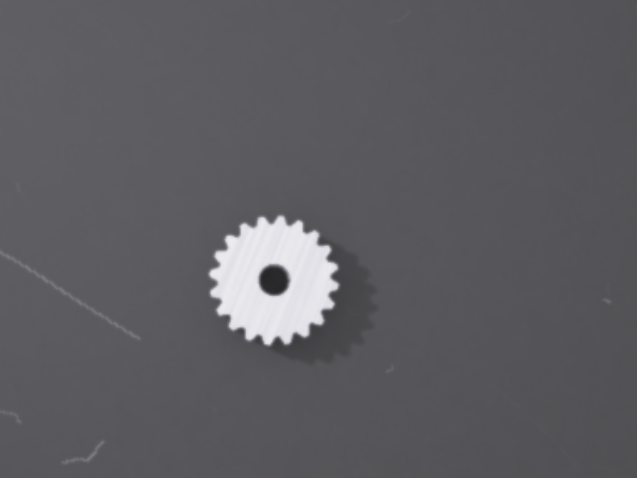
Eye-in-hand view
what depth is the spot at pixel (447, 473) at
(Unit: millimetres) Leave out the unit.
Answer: 230
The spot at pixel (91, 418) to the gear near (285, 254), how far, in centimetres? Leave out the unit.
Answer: 6.6
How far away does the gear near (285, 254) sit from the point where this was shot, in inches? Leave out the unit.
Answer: 8.7
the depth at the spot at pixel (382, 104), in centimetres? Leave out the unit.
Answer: 23.8
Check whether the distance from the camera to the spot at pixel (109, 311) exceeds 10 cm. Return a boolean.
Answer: true
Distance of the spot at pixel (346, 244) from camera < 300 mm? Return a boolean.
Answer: true
